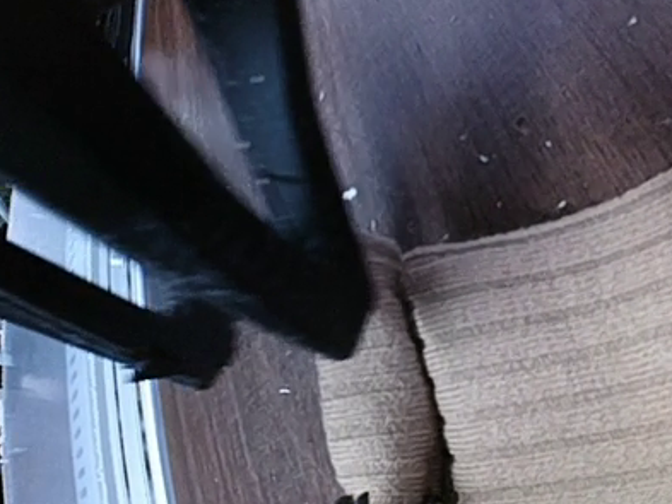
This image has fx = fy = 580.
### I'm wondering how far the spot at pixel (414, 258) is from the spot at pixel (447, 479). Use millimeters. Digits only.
40

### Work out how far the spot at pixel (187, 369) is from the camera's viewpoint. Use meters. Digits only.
0.09

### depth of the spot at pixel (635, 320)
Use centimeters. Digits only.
7

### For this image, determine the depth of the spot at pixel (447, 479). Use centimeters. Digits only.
9

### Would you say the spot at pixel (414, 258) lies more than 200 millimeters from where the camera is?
Nope.

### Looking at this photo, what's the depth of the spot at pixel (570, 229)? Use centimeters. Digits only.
8

